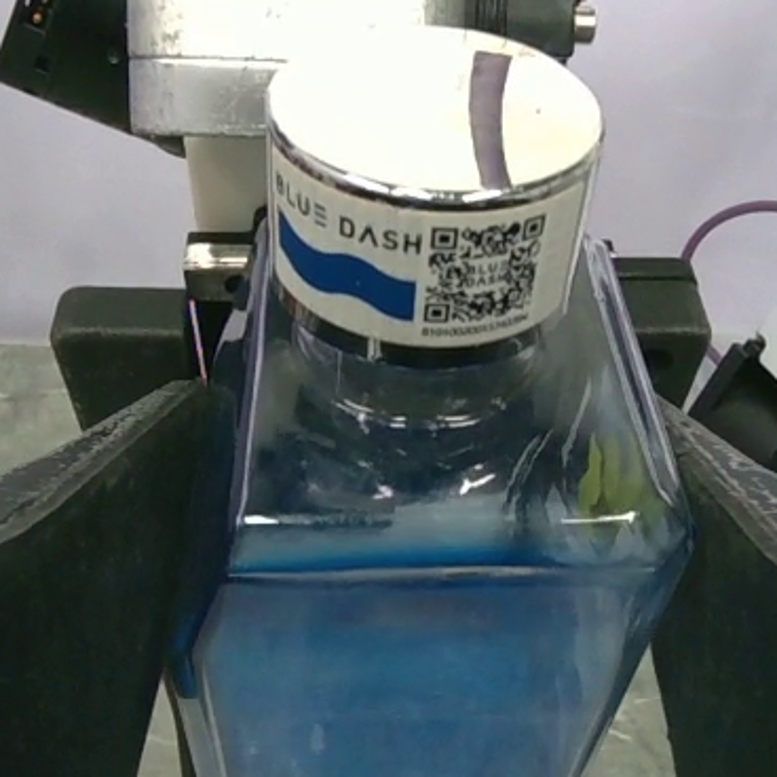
**How far would I have to move to get from the bottle near (444,541) to the cap near (431,123) in a straight line?
a: 12.5 cm
b: 21.3 cm
c: 7.4 cm
d: 4.3 cm**
d

**How wide is the cap from the gripper's point of view?
a: 3.0 cm
b: 5.8 cm**
a

**Distance of the bottle from the lens?
a: 19.0 cm
b: 9.6 cm**
b

